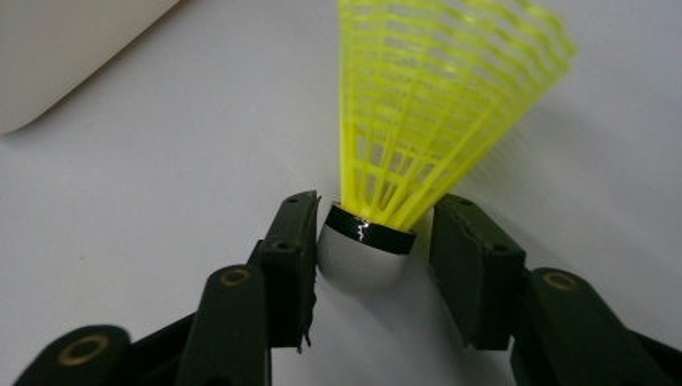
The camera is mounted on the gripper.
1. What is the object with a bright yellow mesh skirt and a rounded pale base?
It is a shuttlecock.
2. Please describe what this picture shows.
Two dark gripper fingers are positioned on either side of the base of a yellow shuttlecock on a pale surface, with part of a light-coloured object visible in the upper left corner.
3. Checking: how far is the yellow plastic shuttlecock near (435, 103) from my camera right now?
0.072 m
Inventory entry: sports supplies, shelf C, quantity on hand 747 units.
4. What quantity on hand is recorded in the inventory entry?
747 units.
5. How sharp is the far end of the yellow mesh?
Somewhat blurred.
